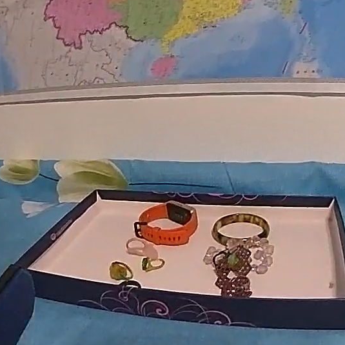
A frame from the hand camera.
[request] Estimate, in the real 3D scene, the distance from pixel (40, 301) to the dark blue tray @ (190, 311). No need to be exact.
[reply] 14 cm
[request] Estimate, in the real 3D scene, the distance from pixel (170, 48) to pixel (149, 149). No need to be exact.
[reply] 15 cm
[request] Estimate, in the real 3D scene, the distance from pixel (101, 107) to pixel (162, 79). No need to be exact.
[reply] 10 cm
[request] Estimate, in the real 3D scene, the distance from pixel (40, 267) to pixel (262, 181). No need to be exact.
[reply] 29 cm
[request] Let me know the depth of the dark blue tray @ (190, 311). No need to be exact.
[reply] 30 cm
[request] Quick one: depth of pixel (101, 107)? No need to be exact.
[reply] 56 cm
